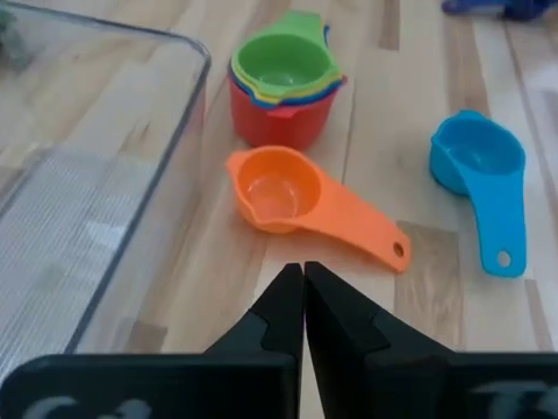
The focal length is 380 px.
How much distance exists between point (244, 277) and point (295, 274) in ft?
0.477

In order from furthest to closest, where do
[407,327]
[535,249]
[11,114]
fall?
[11,114] → [535,249] → [407,327]

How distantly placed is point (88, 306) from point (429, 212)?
0.786ft

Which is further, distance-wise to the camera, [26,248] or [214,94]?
[214,94]

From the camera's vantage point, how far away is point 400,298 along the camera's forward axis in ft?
0.787

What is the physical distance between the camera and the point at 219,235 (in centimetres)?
25.2

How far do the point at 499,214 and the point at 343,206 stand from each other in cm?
10.3

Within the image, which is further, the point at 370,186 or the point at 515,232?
the point at 370,186

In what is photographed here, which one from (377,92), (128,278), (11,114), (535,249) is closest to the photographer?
(128,278)

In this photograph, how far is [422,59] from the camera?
40.3 centimetres

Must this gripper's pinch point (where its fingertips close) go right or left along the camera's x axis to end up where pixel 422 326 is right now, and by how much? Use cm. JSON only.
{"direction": "right", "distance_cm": 8.1}

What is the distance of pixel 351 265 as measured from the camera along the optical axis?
25.0 cm

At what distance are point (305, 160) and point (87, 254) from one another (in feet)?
0.506

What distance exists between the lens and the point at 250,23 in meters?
0.408

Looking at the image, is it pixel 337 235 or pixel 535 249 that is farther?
pixel 535 249

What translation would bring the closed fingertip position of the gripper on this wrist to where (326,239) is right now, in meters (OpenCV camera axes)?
(0.025, 0.000, 0.150)

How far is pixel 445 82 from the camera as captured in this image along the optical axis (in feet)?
1.256

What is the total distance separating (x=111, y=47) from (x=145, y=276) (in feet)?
0.824

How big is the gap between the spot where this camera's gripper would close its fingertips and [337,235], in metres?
0.129

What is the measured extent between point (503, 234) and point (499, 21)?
14.19 inches

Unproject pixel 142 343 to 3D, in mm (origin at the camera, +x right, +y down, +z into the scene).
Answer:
(-76, 75, 206)

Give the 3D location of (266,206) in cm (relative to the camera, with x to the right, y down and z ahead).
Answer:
(-0.9, -0.2, 26.4)

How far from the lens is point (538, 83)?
400 mm

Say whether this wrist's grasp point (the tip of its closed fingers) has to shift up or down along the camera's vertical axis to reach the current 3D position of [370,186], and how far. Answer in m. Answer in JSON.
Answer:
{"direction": "up", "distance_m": 0.038}

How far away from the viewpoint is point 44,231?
0.786 feet

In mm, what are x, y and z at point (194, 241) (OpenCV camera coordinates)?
(-56, 21, 247)

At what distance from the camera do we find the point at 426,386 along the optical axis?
0.135 feet
